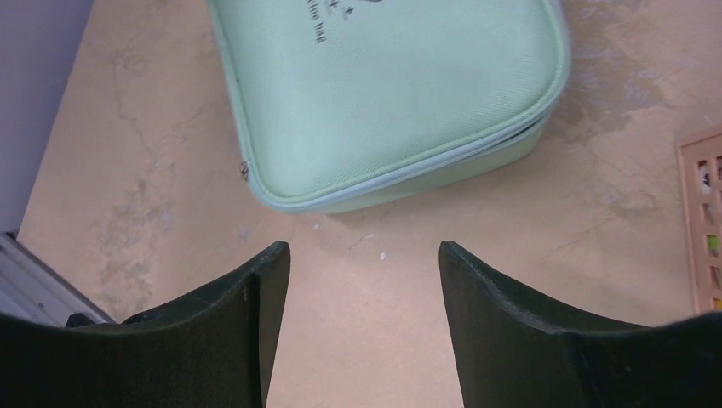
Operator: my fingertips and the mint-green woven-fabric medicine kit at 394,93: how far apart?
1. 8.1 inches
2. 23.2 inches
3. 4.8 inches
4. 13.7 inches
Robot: 3. 4.8 inches
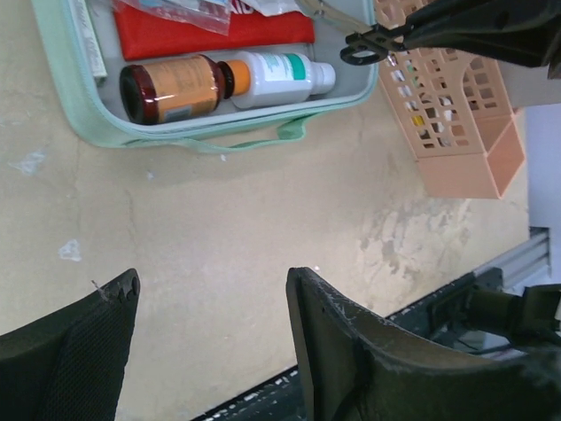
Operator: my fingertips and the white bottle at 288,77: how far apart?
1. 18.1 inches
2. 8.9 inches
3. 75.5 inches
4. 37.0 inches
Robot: 2. 8.9 inches
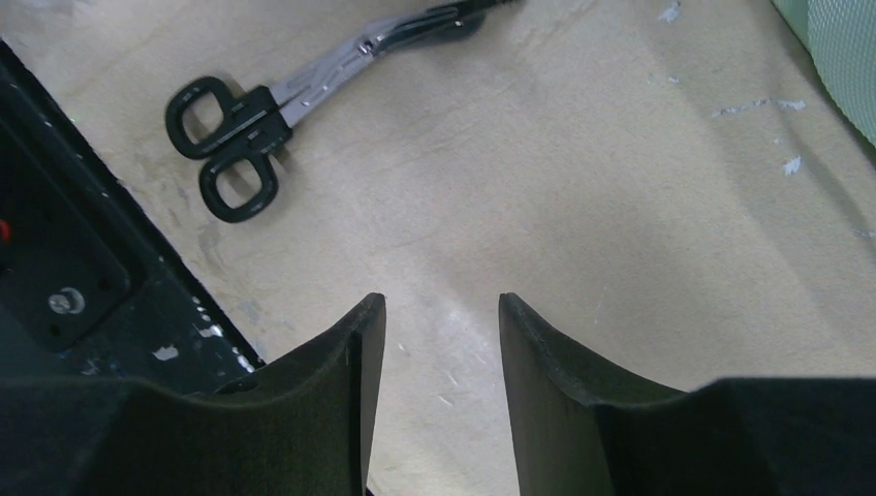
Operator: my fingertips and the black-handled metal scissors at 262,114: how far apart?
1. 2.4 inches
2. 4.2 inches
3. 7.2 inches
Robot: 2. 4.2 inches
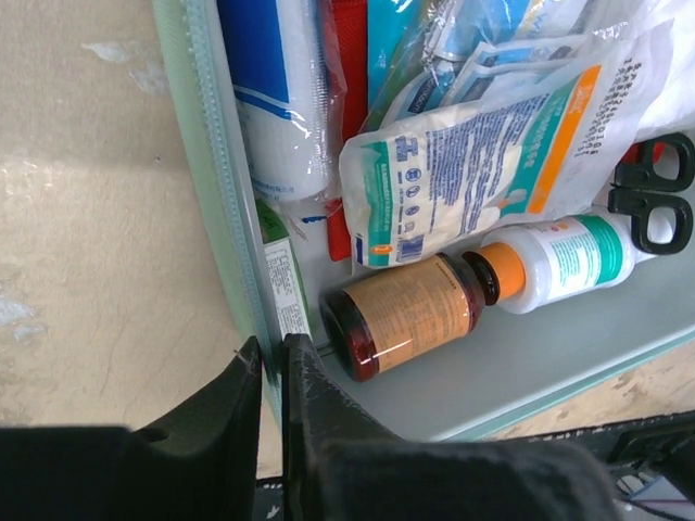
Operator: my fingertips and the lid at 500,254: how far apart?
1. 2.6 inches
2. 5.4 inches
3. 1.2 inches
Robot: 2. 5.4 inches
